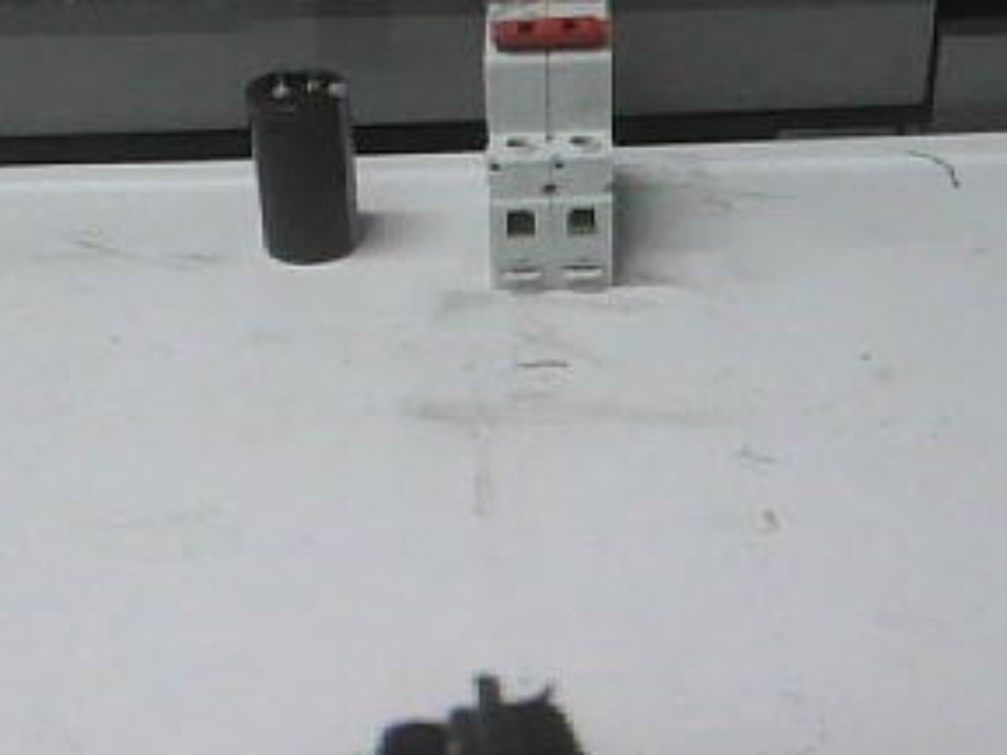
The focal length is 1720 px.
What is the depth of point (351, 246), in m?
0.52
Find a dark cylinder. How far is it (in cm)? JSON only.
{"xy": [298, 162], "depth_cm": 50.2}
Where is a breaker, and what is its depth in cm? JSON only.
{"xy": [550, 148], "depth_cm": 47.3}
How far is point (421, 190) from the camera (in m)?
0.56
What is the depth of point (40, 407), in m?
0.46
